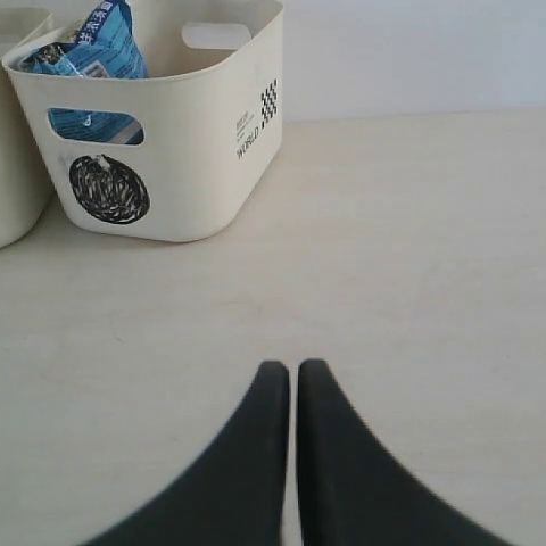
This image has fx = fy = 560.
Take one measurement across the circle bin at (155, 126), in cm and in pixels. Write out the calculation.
True size ≈ 24.0 cm
Edge pixels: (27, 121), (281, 121)
Apparent size = 281 - 27 = 254 px
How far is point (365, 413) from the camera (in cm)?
32.5
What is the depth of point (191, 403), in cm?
33.6
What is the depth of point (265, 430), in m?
0.087
